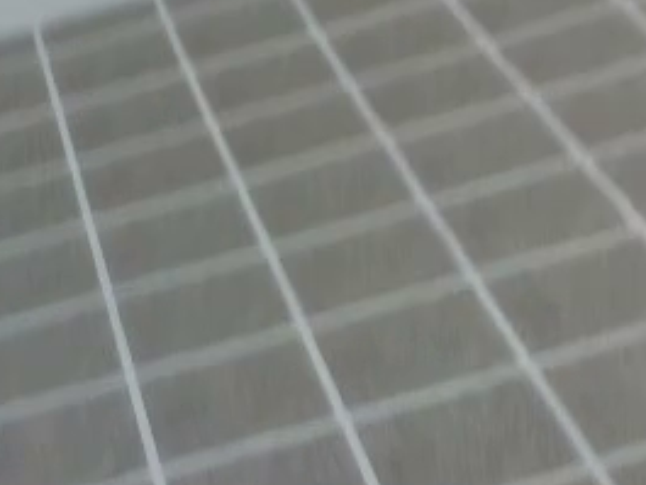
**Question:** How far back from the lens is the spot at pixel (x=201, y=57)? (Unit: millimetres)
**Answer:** Approximately 564 millimetres.

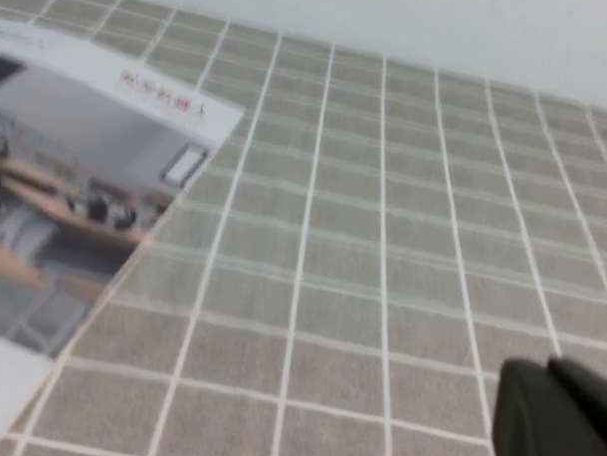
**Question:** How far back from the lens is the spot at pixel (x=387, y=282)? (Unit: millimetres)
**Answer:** Approximately 343 millimetres.

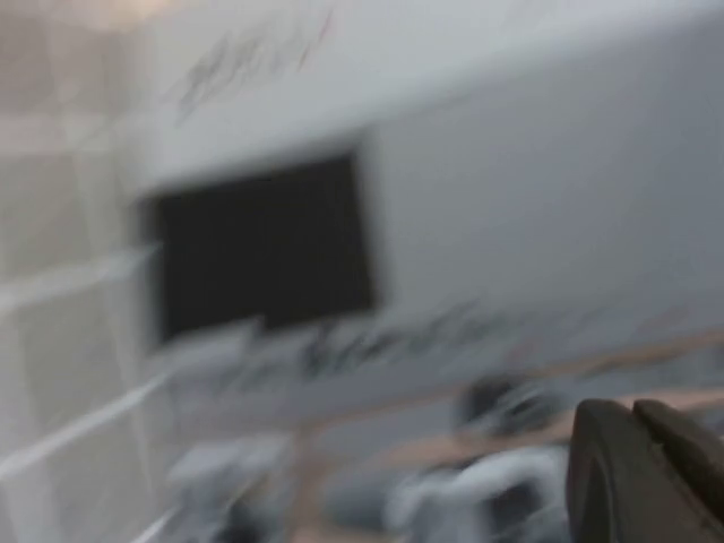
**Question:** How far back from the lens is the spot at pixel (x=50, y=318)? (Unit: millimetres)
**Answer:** Approximately 210 millimetres.

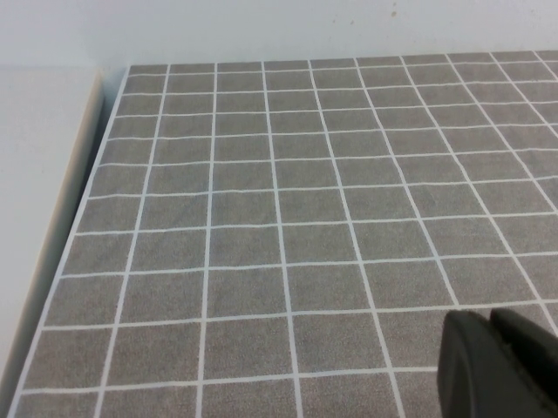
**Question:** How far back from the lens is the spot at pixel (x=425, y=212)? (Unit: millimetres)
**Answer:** Approximately 394 millimetres.

